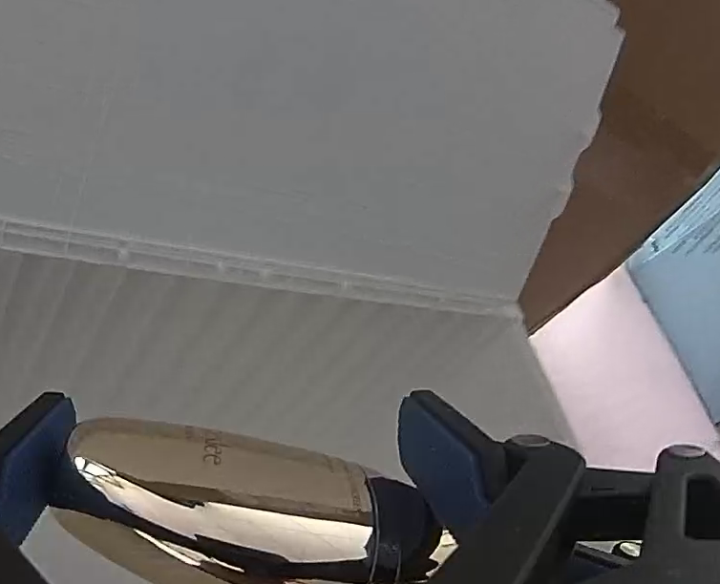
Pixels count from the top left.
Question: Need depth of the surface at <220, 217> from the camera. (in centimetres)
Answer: approx. 16.5 cm

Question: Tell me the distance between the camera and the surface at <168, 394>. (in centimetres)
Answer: approx. 20.2 cm

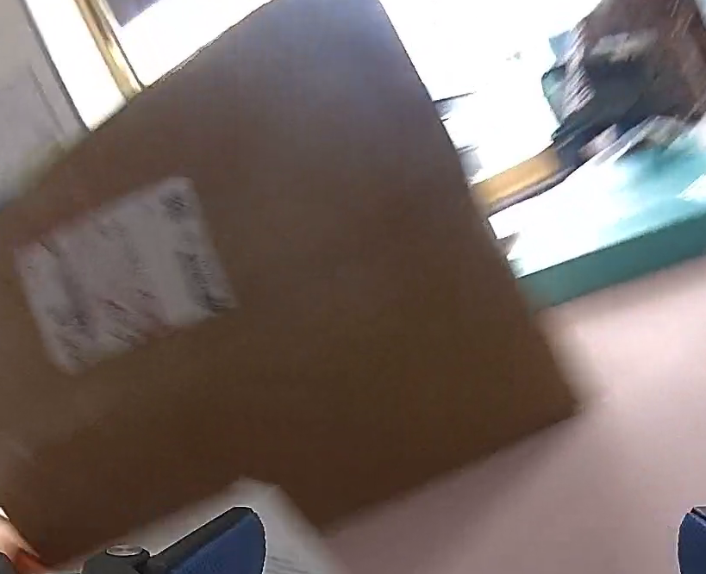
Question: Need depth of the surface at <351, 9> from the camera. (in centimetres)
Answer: approx. 30.8 cm

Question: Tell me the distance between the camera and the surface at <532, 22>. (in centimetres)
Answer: approx. 328.6 cm

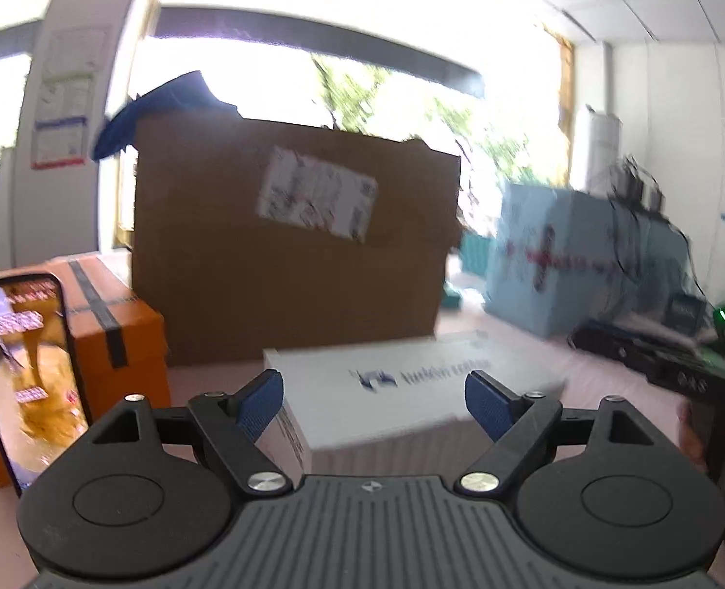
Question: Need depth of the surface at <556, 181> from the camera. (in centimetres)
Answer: approx. 292.9 cm

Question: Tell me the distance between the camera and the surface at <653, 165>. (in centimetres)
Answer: approx. 199.2 cm

